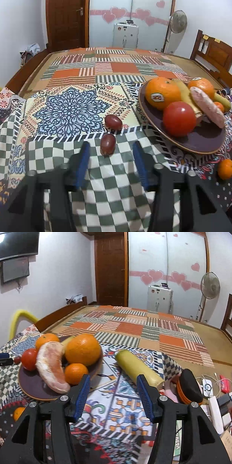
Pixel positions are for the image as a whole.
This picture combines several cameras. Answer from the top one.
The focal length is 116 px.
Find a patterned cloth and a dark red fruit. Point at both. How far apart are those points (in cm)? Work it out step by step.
Patterned cloth: pixel (112, 191), depth ≈ 10.8 cm
Dark red fruit: pixel (107, 144), depth ≈ 13.8 cm
Gap in the image plane ≈ 4.9 cm
Depth gap = 13.8 - 10.8 = 3.0 cm
Total distance = √(gap in the image plane² + depth gap²) = √(4.9² + 3.0²) = 5.7 cm
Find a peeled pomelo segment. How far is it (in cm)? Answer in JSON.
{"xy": [207, 109], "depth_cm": 13.2}
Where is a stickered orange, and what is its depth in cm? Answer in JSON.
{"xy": [162, 93], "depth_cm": 15.6}
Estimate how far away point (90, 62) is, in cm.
78.4
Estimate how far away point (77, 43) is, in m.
2.134
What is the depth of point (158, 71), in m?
0.759
